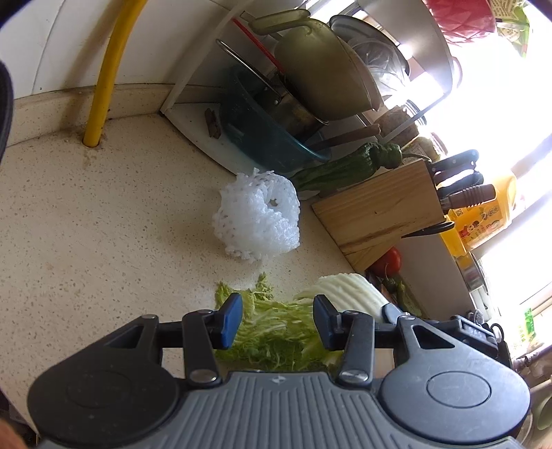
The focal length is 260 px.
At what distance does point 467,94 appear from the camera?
1.373ft

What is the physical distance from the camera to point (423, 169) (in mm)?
340

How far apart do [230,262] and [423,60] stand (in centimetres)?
41.3

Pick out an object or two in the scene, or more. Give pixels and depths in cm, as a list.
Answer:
- yellow pipe (106, 76): 14.8 cm
- blue bowl (262, 137): 32.5 cm
- olive pot (328, 69): 26.3 cm
- wooden knife block (379, 207): 39.2 cm
- tomato (390, 262): 46.1 cm
- speckled counter (103, 214): 17.3 cm

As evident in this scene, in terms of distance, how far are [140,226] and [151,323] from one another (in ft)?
0.457

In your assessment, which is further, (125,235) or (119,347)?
(125,235)

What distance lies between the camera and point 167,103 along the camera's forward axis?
0.273 m

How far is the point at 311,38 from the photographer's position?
0.240 metres

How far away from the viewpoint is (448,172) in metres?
0.350

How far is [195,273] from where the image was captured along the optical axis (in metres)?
0.215

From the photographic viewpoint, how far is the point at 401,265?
525mm

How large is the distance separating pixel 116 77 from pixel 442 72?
414 millimetres

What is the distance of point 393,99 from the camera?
458 millimetres

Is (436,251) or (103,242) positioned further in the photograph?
(436,251)

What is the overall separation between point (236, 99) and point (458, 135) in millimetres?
509

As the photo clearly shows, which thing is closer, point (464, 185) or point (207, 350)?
point (207, 350)

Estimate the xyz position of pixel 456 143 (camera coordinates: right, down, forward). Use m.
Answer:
(0.400, -0.220, 0.448)

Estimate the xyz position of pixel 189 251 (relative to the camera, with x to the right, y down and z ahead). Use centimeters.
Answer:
(-7.9, 0.8, 22.2)
